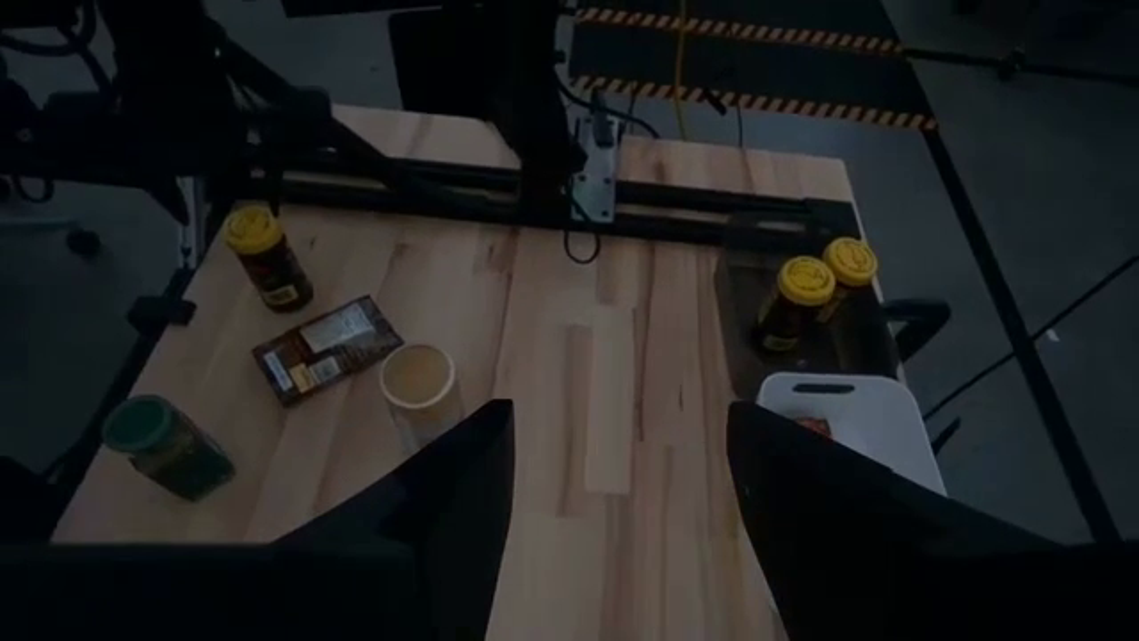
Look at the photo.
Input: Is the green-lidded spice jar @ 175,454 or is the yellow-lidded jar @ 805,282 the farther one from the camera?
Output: the yellow-lidded jar
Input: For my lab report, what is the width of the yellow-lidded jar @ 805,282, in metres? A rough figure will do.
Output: 0.04 m
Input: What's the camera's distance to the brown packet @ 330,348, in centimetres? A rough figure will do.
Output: 56 cm
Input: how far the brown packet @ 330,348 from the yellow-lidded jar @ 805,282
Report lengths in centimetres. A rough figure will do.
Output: 46 cm
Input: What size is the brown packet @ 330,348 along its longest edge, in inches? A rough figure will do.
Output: 5 in
